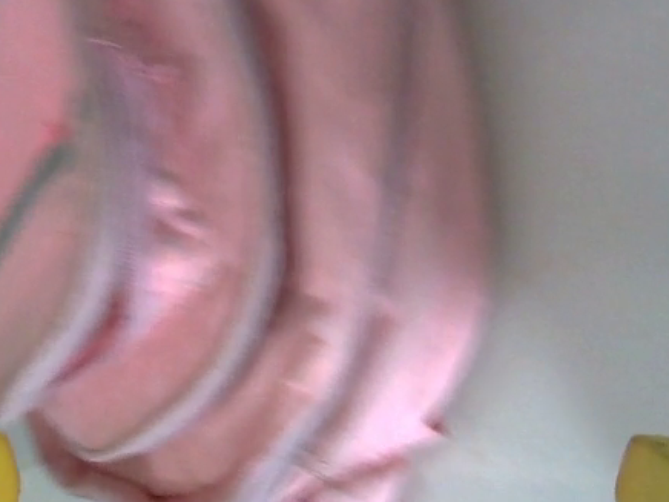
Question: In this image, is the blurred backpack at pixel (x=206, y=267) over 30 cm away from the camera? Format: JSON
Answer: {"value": false}

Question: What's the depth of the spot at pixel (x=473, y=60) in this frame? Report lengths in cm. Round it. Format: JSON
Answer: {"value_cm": 22}

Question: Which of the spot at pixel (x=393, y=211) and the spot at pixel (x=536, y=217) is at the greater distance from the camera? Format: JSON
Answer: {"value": "spot at pixel (x=536, y=217)"}

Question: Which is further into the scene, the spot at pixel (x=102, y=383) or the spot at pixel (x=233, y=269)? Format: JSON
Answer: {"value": "spot at pixel (x=102, y=383)"}

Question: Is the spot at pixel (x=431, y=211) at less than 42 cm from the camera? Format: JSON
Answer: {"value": true}

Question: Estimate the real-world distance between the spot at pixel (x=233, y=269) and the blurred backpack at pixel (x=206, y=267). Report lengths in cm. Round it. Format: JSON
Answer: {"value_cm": 1}

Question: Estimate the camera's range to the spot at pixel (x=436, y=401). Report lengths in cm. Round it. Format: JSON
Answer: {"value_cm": 22}

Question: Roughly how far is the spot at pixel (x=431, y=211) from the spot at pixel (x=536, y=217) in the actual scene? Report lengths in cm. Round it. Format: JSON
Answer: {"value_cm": 5}

